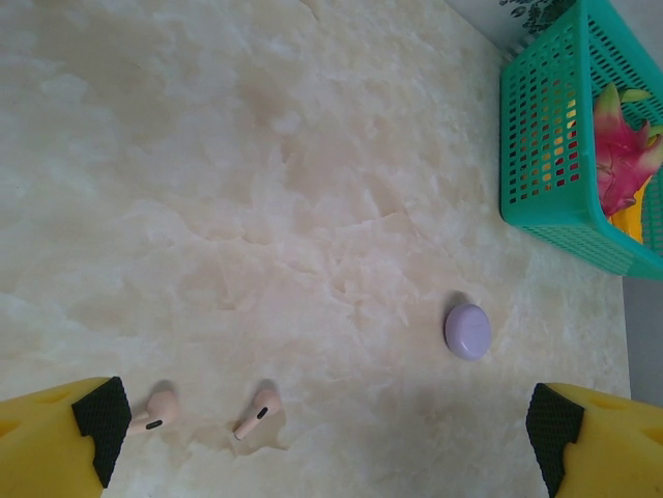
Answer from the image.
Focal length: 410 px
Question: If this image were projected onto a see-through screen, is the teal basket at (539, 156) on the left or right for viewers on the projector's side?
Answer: right

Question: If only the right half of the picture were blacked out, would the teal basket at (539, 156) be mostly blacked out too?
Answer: yes

